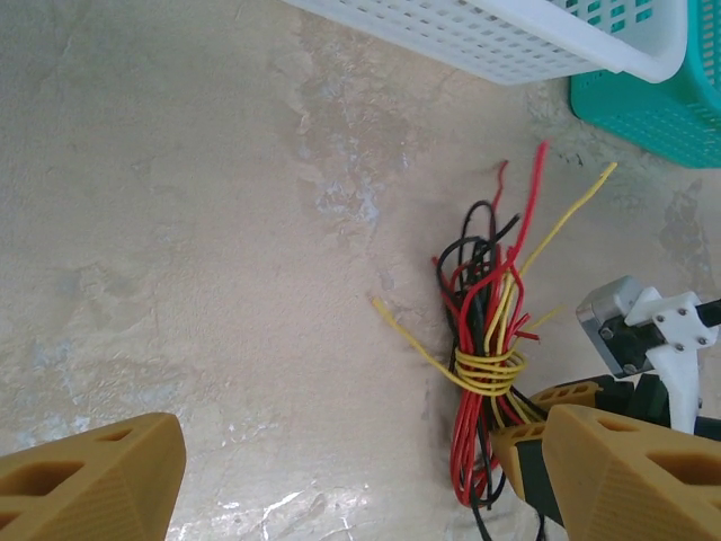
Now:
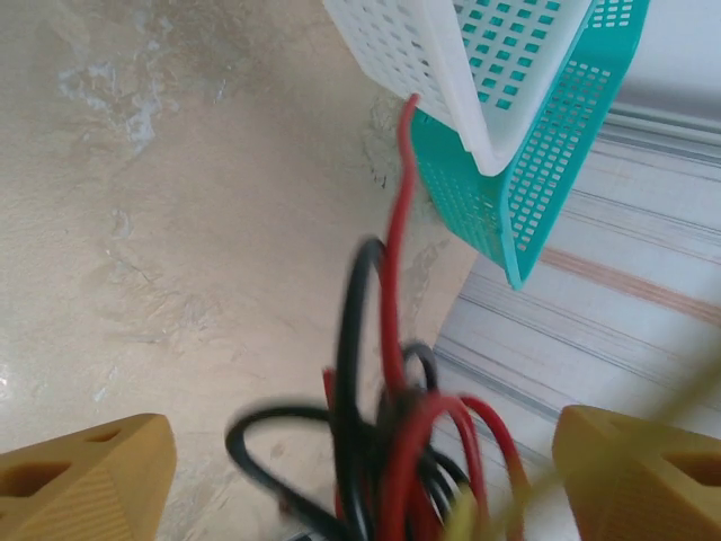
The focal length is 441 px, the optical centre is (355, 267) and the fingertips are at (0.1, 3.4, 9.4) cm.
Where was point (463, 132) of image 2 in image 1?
[605, 63]
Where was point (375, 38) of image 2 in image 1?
[490, 53]
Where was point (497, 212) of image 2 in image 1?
[714, 111]
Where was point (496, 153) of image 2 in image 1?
[658, 58]
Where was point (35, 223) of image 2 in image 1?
[338, 297]
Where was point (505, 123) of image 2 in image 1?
[656, 28]
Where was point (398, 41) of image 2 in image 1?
[504, 40]
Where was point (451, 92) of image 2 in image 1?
[570, 44]
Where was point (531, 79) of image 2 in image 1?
out of view
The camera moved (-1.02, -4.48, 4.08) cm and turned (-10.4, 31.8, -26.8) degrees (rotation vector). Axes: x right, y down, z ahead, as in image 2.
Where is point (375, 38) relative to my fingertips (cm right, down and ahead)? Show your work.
In image 1: (490, 53)
Lens distortion: small
Corrected for the turn = (490, 53) rotated by (10.4, -31.8, 26.8) degrees = (353, -2)
Parallax in y = -2 - 38 = -40 px
Pixels from centre = -2 - 267 = -269 px
Depth = (focal length · move down - pixels from centre · move ahead) / parallax = (441 · (-4.48) - (-269) · 4.08) / (-40) = (-1975.68 - (-1097.52)) / (-40) = -878.16 / (-40) = 22.0 cm
Right of the camera = (x - centre x) · depth / focal length = (375 - 355) · 22.0 / 441 = 1.0 cm
Down from the camera = (y - centre y) · depth / focal length = (38 - 267) · 22.0 / 441 = -11.4 cm
Offset = (right, down, depth) - fingertips = (1.0, -11.4, 22.0) - (0.1, 3.4, 9.4) = (0.9, -14.8, 12.6) cm
Is that point where the fingertips would close? no
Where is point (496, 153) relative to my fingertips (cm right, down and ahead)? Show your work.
In image 1: (658, 58)
Lens distortion: small
Corrected for the turn = (658, 58) rotated by (10.4, -31.8, 26.8) degrees = (457, 102)
Parallax in y = 102 - 153 = -51 px
Pixels from centre = 102 - 267 = -165 px
Depth = (focal length · move down - pixels from centre · move ahead) / parallax = (441 · (-4.48) - (-165) · 4.08) / (-51) = (-1975.68 - (-673.2)) / (-51) = -1302.48 / (-51) = 25.5 cm
Right of the camera = (x - centre x) · depth / focal length = (496 - 355) · 25.5 / 441 = 8.2 cm
Down from the camera = (y - centre y) · depth / focal length = (153 - 267) · 25.5 / 441 = -6.6 cm
Offset = (right, down, depth) - fingertips = (8.2, -6.6, 25.5) - (0.1, 3.4, 9.4) = (8.1, -10.0, 16.1) cm
Is that point where the fingertips would close? no
